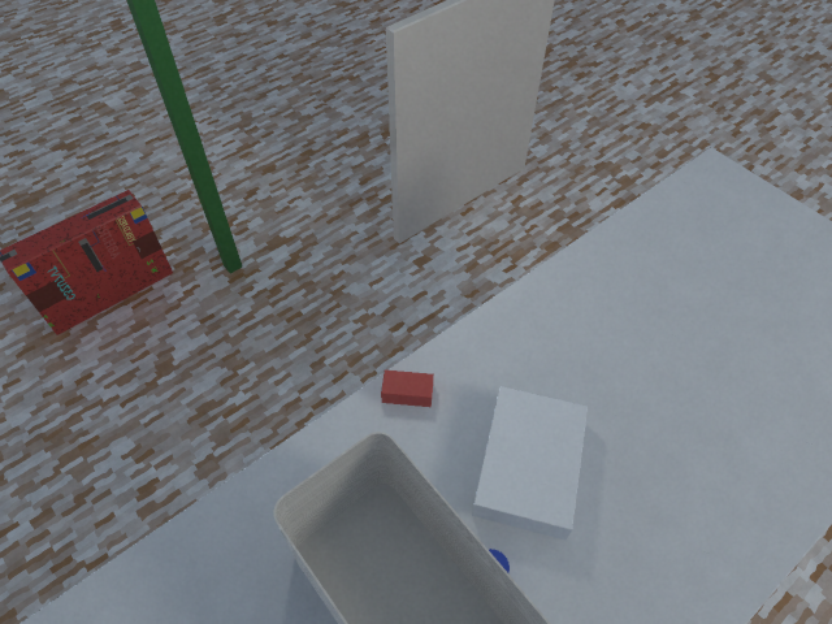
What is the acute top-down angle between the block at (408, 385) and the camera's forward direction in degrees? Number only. 85
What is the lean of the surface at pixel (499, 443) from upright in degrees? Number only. 90
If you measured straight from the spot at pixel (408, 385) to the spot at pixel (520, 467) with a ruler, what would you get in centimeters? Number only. 20.1
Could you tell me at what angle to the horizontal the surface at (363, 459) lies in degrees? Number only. 90
